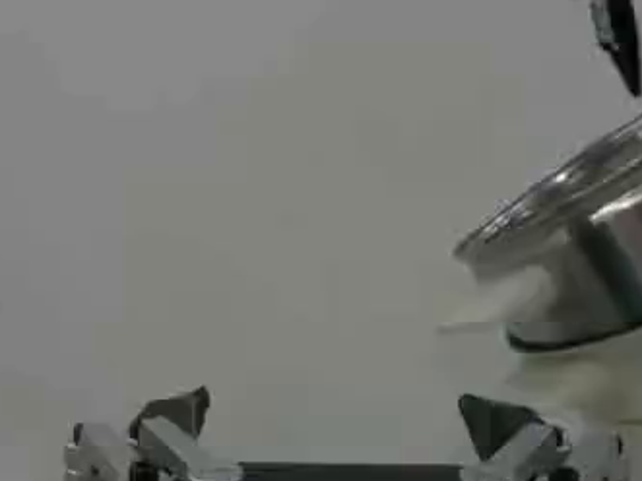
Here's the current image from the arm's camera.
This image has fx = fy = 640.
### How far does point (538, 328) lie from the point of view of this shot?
approx. 376 mm

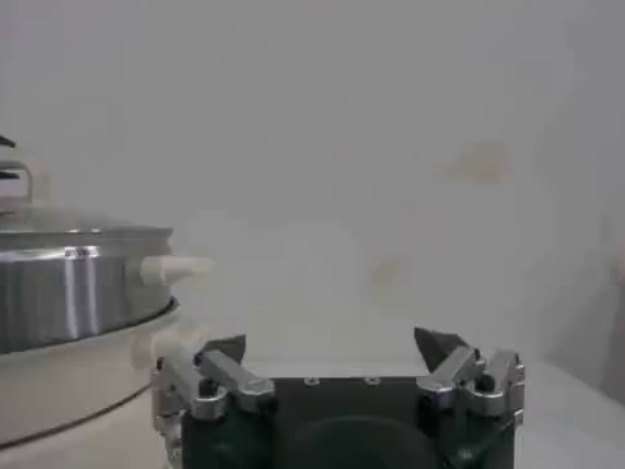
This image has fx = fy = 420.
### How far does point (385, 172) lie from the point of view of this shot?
approx. 650 mm

